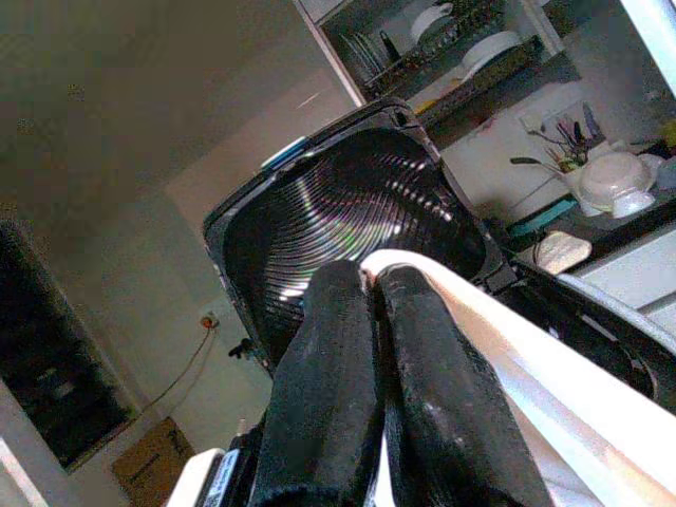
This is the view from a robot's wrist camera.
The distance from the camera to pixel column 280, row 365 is 6.9 cm.
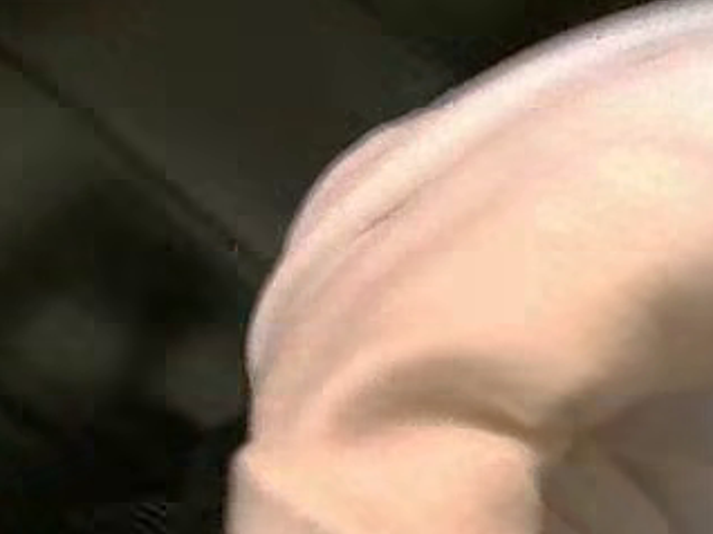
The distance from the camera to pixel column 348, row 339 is 6.9 cm.
